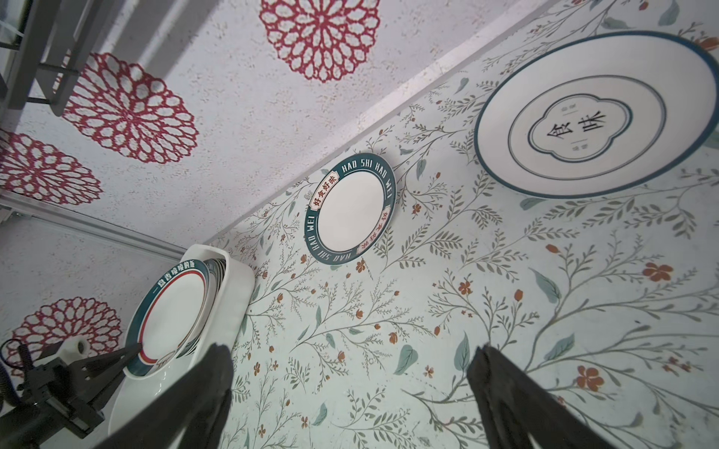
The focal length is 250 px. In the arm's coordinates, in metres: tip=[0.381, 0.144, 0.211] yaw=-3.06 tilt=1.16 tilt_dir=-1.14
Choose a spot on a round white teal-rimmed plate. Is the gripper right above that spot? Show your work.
Round white teal-rimmed plate: pixel (607, 109)
Where the gripper would land: (488, 377)
Gap right in the image ~ 0.168 m
Gap up in the image ~ 0.203 m
Image right, in the arm's axes = (cos(yaw), sin(yaw)) = (cos(-3.06), sin(-3.06)) = (-0.997, -0.082)
Image up, in the arm's axes = (-sin(yaw), cos(yaw)) = (0.082, -0.997)
Move = gap right * image right + gap up * image up = 0.168 * (-0.997, -0.082) + 0.203 * (0.082, -0.997) = (-0.151, -0.216) m
New position = tip + move = (0.381, 0.144) + (-0.151, -0.216) = (0.230, -0.072) m
Length of the move = sqrt((-0.151)**2 + (-0.216)**2) = 0.264 m
Lined up (within 0.02 m)? 0.264 >= 0.02, so no
